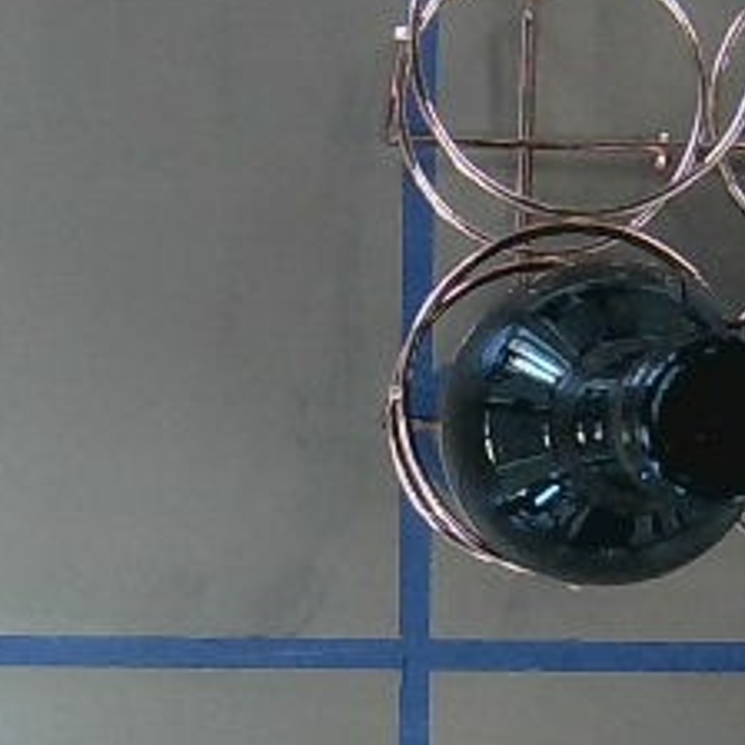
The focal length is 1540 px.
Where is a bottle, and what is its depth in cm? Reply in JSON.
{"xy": [616, 424], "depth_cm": 25.3}
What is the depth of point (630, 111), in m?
0.484
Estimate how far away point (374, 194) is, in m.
0.488
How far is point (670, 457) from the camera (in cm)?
23.7
